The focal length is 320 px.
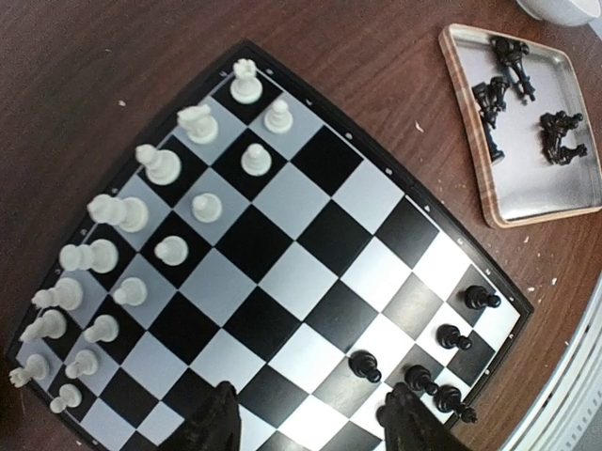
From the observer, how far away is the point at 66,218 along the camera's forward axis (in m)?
0.17

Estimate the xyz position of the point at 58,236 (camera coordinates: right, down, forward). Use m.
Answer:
(-0.169, 0.001, 0.167)

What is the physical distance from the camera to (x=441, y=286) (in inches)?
7.24

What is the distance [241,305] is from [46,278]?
12.9 cm

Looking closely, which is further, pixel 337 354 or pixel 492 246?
pixel 492 246

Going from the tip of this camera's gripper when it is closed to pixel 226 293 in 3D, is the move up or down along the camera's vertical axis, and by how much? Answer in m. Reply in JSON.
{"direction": "up", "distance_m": 0.021}

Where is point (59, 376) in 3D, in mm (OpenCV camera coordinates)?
(-162, 92, 147)

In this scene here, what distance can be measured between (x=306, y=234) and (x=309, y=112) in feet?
0.24

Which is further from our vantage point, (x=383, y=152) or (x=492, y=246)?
(x=492, y=246)

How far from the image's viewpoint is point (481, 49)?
0.717ft

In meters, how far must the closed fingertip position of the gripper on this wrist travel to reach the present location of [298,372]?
0.08

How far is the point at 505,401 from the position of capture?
207 millimetres

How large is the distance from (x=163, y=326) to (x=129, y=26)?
0.22 metres

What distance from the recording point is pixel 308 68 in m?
0.20

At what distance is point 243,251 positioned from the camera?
16.8 cm

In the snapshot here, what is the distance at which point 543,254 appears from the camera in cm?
21.7

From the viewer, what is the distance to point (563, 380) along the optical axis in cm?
21.8

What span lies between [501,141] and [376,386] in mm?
205

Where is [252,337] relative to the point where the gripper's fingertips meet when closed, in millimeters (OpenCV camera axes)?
(-33, 4, 73)

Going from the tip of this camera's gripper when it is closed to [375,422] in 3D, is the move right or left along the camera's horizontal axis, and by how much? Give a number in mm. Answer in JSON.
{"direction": "right", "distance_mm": 40}

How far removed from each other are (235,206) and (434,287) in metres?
0.13

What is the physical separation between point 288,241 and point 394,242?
62mm

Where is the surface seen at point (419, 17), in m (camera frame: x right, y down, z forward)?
(0.092, -0.182, 0.213)

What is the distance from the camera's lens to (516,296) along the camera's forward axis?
7.58 inches
